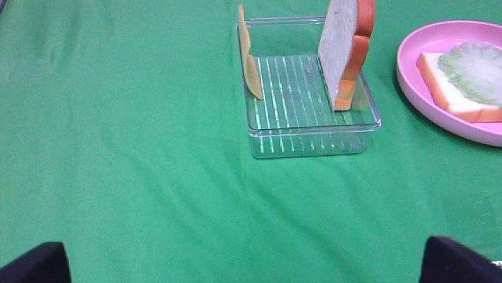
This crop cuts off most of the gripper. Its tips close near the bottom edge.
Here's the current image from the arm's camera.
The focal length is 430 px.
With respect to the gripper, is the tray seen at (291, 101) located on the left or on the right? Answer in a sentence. For alignment with the tray seen at (291, 101), the direction of travel is right.
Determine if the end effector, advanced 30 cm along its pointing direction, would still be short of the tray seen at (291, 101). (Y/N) Y
